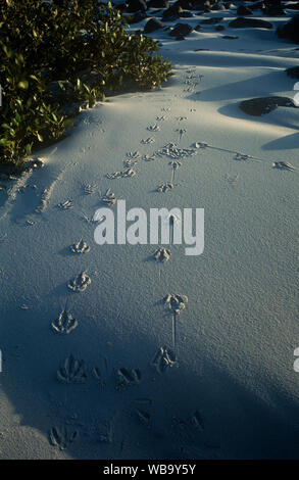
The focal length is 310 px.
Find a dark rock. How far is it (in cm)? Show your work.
Position in the image: (264, 105)
Edges: (239, 107), (292, 101)
Apparent span = √((292 - 239)² + (107 - 101)²) = 53 px
Physical span ≈ 45.0 cm
Depth = focal length × physical span / apparent span = 310 × 45.0 / 53 = 263.2 cm
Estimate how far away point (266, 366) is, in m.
1.090
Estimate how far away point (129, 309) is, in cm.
125.4
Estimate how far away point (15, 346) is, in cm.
120.6
